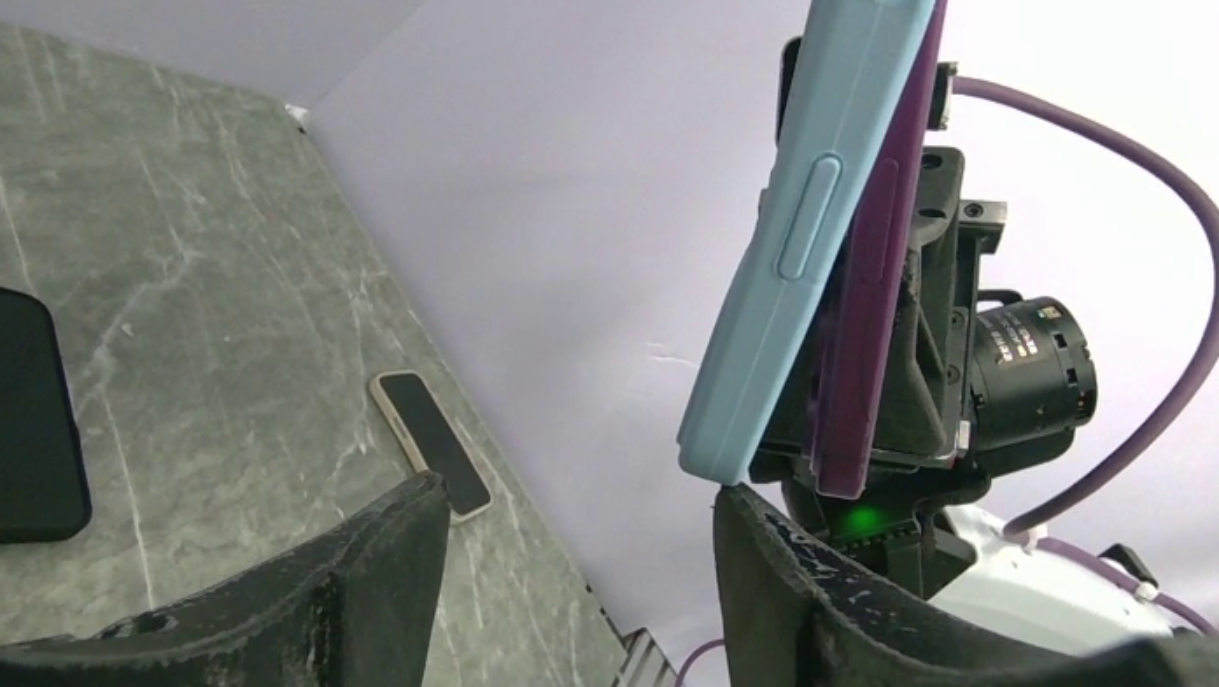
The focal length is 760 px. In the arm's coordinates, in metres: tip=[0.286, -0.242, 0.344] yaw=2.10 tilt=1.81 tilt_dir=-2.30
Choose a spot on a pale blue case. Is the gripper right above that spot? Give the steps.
Pale blue case: pixel (764, 314)
Going straight down, the gripper lands: below the image
Error right in the image ≈ -0.016 m
Error up in the image ≈ -0.018 m (measured in the arm's xy plane; from this camera angle, the point appears above the landing spot)
Image right, in the arm's axes = (cos(yaw), sin(yaw)) = (cos(2.10), sin(2.10)) = (-0.505, 0.863)
Image up, in the arm's axes = (-sin(yaw), cos(yaw)) = (-0.863, -0.505)
Move = error right * image right + error up * image up = -0.016 * (-0.505, 0.863) + (-0.018) * (-0.863, -0.505) = (0.024, -0.005) m
Goal = tip + move = (0.286, -0.242) + (0.024, -0.005) = (0.310, -0.247) m
Length of the move = sqrt(0.024^2 + (-0.005)^2) = 0.025 m
Lined up (within 0.02 m)? 0.025 >= 0.02, so no
